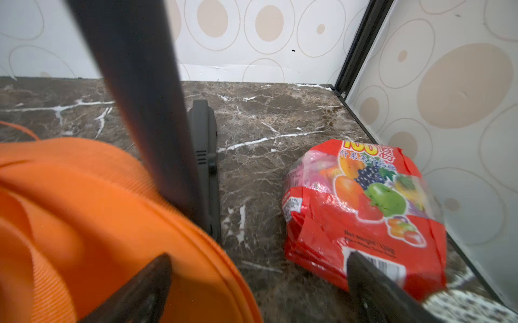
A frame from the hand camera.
the red candy packet at (361, 207) side-to-side offset (cm; positive means right): 9.7
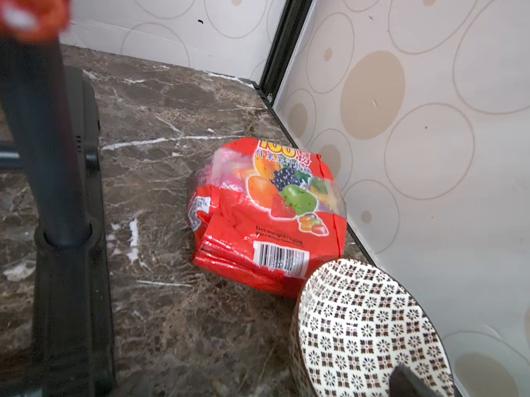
the red candy packet at (269, 209) side-to-side offset (cm; use signs: + is right): -0.2
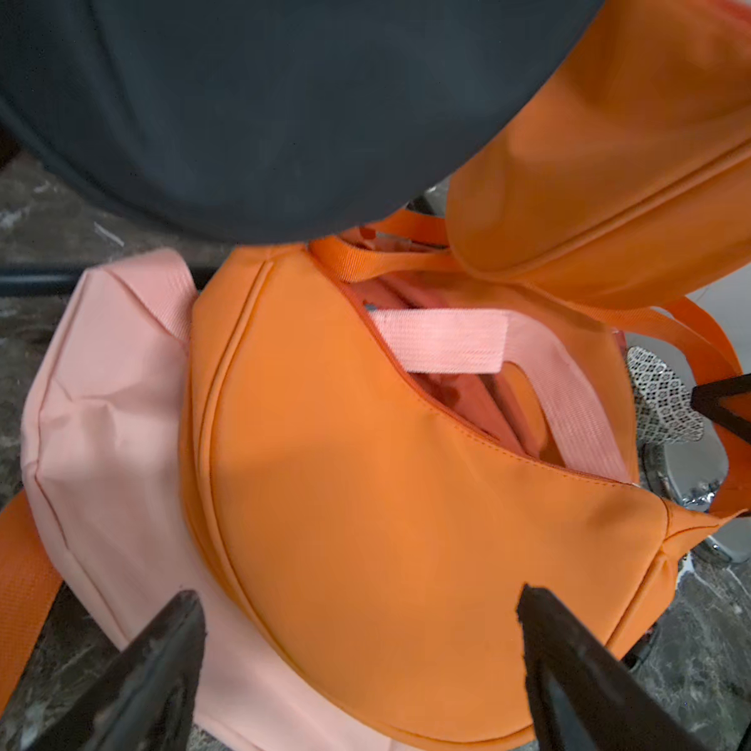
the pink strap at (439, 340) side-to-side offset (cm; count right as positive): 5.4
